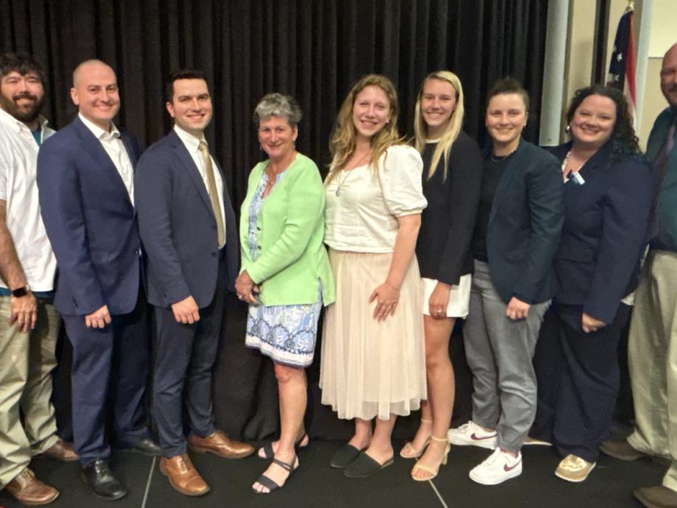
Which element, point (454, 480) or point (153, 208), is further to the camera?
point (454, 480)

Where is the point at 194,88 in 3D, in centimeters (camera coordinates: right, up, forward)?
(-54, 63, 202)

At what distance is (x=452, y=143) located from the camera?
2.20m

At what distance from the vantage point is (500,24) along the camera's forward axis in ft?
10.5

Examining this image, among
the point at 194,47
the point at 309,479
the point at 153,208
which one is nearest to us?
the point at 153,208

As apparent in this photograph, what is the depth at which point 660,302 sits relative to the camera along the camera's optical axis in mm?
2329

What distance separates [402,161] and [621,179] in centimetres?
82

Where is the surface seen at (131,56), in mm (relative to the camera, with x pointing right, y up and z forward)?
(-1071, 1021, 2732)

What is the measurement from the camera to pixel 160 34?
279 centimetres

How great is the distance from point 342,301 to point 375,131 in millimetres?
674

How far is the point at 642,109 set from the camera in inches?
156

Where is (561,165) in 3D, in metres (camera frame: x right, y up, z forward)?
(0.88, 0.36, 2.33)

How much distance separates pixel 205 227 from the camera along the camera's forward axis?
2073mm

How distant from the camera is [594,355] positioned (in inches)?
95.8

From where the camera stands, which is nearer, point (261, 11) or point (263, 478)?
point (263, 478)

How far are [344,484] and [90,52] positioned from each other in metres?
2.38

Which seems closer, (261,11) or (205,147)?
(205,147)

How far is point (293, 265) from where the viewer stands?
6.91 feet

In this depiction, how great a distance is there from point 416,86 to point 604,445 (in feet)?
6.58

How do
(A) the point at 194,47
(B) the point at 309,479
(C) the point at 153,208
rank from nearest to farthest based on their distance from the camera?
(C) the point at 153,208, (B) the point at 309,479, (A) the point at 194,47

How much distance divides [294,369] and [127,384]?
75cm

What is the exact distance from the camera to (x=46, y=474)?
7.45ft

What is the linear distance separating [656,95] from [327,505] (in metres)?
3.55
